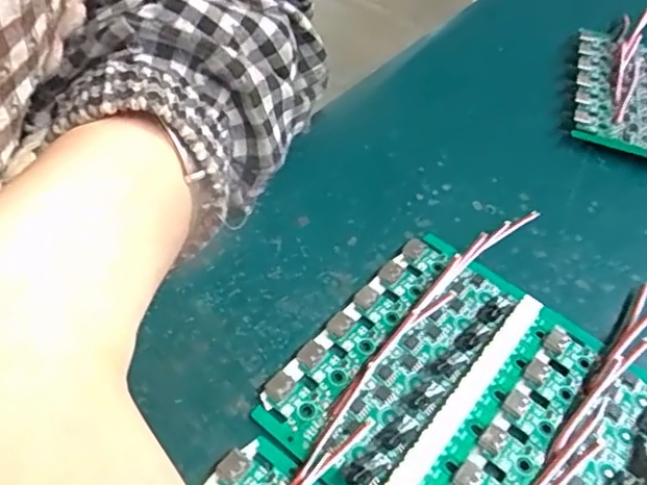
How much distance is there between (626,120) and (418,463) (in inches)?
8.50

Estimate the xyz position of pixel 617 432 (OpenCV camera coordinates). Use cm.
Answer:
(9.8, 6.3, 20.9)

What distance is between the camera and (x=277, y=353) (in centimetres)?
22.3

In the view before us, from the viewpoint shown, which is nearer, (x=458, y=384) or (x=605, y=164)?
(x=458, y=384)

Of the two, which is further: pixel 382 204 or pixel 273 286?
pixel 382 204

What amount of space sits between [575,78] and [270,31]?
19.0 cm

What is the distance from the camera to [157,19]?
0.212 metres

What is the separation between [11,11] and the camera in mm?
168

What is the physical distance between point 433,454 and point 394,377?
0.029 metres

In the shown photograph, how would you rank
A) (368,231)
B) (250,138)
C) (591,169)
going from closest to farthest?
(250,138) → (368,231) → (591,169)

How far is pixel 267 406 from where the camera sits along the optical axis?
0.681ft

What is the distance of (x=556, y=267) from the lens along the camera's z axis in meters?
0.257

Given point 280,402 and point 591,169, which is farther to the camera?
point 591,169

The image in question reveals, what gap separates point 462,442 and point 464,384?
0.019 meters

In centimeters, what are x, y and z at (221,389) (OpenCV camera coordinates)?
(-3.4, 4.9, 21.4)

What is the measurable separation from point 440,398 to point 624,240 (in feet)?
0.391

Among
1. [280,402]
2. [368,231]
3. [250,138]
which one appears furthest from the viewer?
[368,231]

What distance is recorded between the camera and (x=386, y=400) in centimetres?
21.1

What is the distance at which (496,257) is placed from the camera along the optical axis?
254mm

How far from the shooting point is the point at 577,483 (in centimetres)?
19.7

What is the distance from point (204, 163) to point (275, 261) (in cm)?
5.7

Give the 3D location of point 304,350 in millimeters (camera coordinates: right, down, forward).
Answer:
(-6, 37, 221)

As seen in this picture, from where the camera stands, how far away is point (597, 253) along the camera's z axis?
262mm
